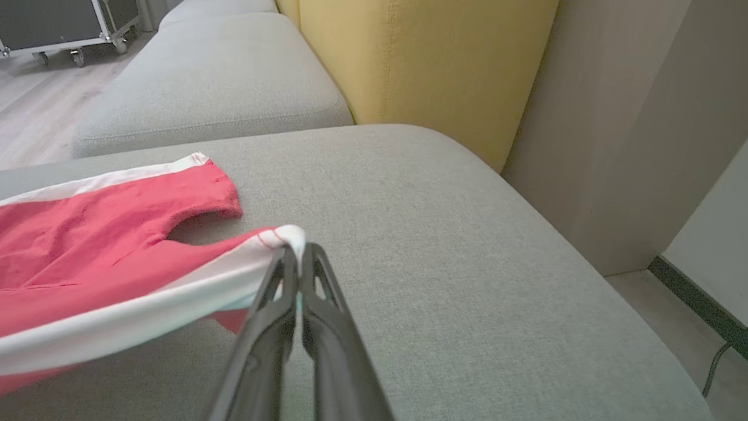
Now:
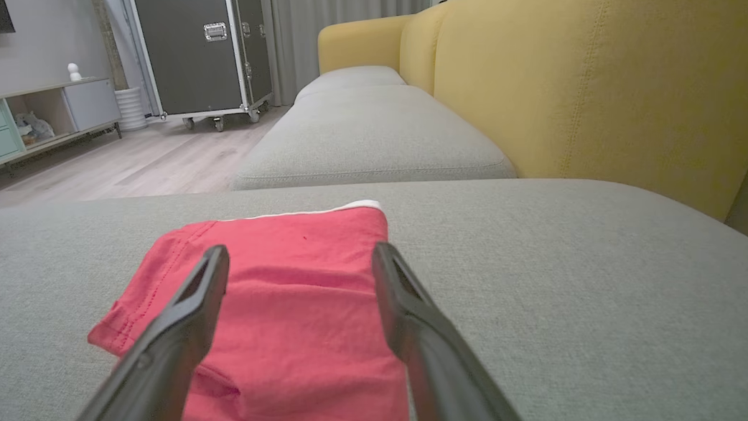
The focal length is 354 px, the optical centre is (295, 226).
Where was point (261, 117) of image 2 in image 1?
[129, 46]
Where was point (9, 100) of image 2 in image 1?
out of view
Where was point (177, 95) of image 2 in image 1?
[18, 26]
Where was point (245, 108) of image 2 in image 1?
[106, 37]
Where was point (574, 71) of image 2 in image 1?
[382, 19]
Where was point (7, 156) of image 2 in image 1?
out of view
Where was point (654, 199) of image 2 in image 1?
[427, 143]
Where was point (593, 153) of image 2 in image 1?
[402, 96]
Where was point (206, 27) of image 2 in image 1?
out of view
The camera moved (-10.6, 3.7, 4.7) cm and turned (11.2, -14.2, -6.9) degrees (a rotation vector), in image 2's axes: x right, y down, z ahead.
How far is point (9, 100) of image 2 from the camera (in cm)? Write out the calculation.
Same point in image 1: out of view, so can't triangulate
Depth by eye ≈ 236.1 cm
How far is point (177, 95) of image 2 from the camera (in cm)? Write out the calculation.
Same point in image 1: (18, 26)
Lens distortion: too large to triangulate
Depth by eye ≈ 270.4 cm
